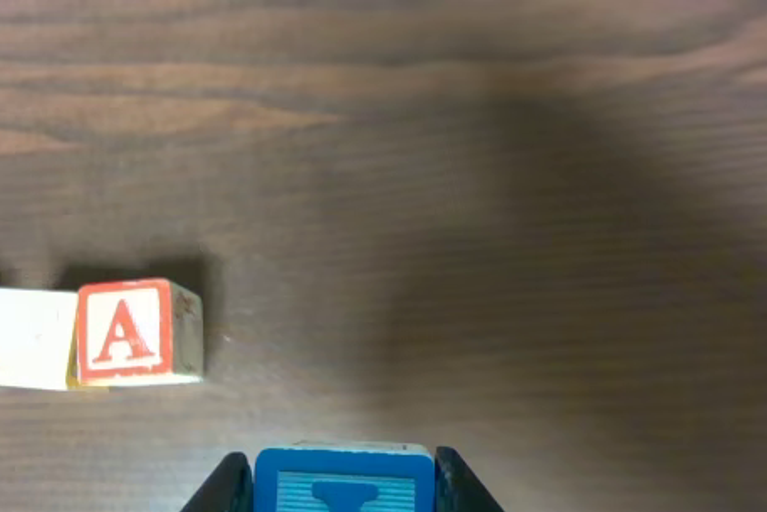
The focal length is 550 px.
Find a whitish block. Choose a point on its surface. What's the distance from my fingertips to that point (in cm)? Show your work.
Where the fingertips would meet: pixel (331, 499), depth ~ 9.5 cm
Whitish block: pixel (138, 316), depth ~ 16.4 cm
Ahead = object depth - fingertip depth = 16.4 - 9.5 = 6.9 cm
Right of the fingertips ~ -5.8 cm
Down from the fingertips ~ -3.0 cm
Distance = sqrt(ahead**2 + right**2 + down**2) = sqrt(6.9**2 + (-5.8)**2 + (-3.0)**2) = 9.5 cm
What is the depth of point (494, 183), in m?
0.19
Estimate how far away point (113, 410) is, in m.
0.19
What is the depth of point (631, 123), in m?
0.19
